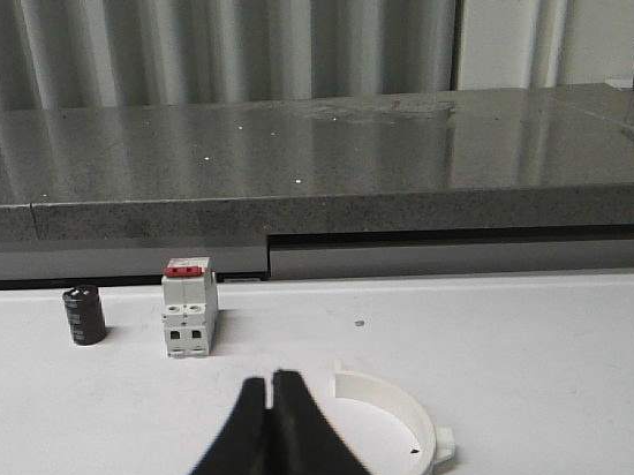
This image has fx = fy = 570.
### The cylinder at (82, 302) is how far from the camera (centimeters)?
48.5 cm.

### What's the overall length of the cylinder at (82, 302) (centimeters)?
5.2 cm.

